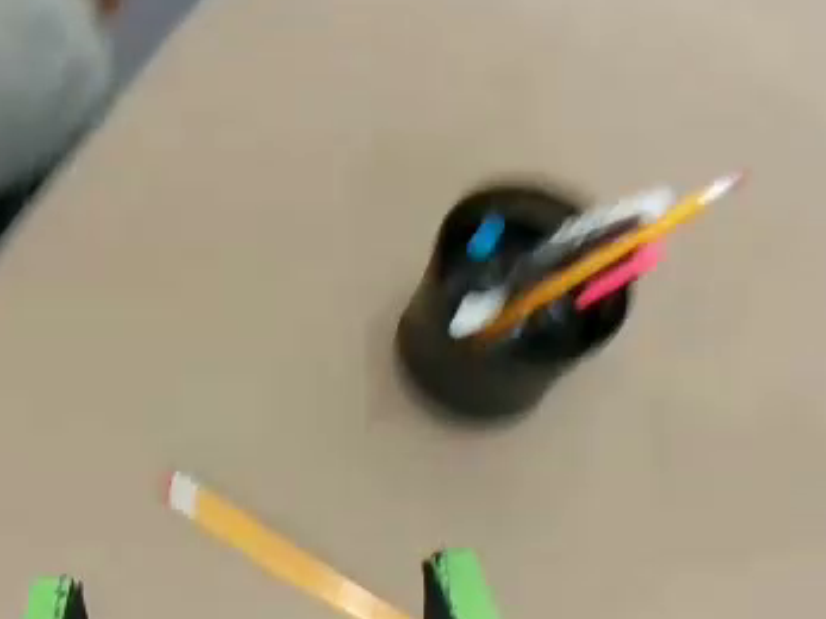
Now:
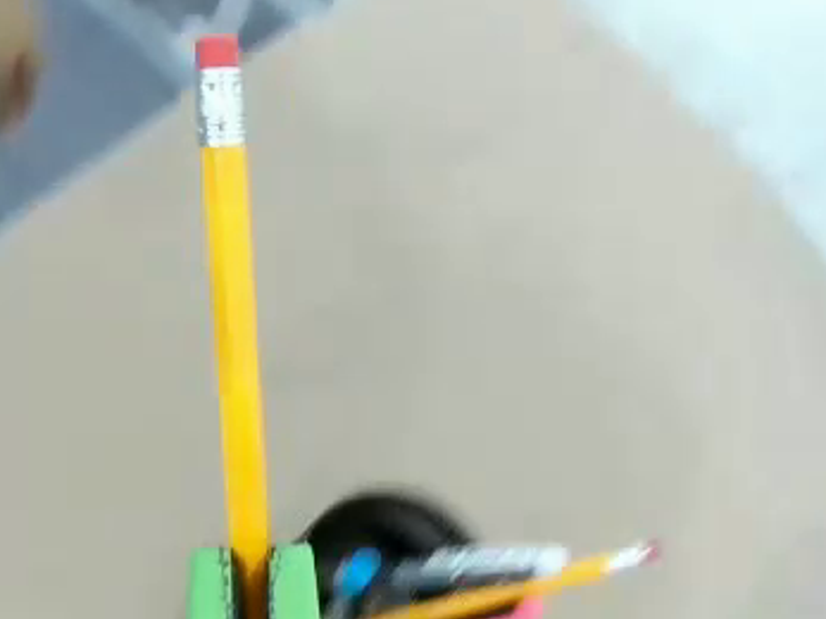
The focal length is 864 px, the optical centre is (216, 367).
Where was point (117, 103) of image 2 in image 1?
out of view
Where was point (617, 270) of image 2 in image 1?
out of view
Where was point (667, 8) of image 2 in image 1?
out of view
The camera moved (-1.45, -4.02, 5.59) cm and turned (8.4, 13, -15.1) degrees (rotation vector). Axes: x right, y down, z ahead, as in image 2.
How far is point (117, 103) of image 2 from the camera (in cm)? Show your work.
Match in image 1: out of view, so can't triangulate
Depth ≈ 170.9 cm
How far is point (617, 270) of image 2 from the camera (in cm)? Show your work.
Match in image 1: out of view, so can't triangulate
Depth ≈ 53.6 cm
